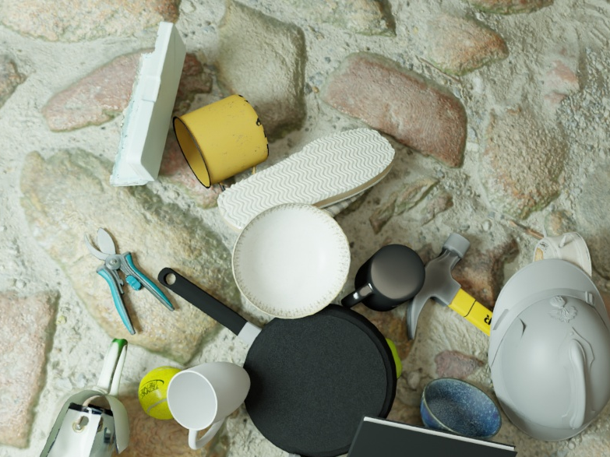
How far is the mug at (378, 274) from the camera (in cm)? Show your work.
Edge pixels: (348, 308), (409, 247)
True span across the view ≈ 11.7 cm
Apparent span = √((409 − 348)² + (308 − 247)²) = 86 px
Focal length ≈ 710 px
Distance from the camera = focal length × true span ÷ apparent span = 710 × 11.7 ÷ 86 = 96.6 cm
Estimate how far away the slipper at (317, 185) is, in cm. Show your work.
Edge pixels: (220, 215), (391, 143)
True span across the view ≈ 25.4 cm
Apparent span = √((391 − 220)² + (215 − 143)²) = 186 px
Distance from the camera = focal length × true span ÷ apparent span = 710 × 25.4 ÷ 186 = 97.0 cm
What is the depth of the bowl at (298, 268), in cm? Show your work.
Edge pixels: (232, 261), (350, 261)
True span across the view ≈ 15.0 cm
Apparent span = 350 − 232 = 118 px
Distance from the camera = focal length × true span ÷ apparent span = 710 × 15.0 ÷ 118 = 90.3 cm
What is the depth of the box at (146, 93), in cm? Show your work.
Edge pixels: (169, 22), (132, 185)
True span across the view ≈ 21.7 cm
Apparent span = √((169 − 132)² + (185 − 22)²) = 167 px
Distance from the camera = focal length × true span ÷ apparent span = 710 × 21.7 ÷ 167 = 92.3 cm
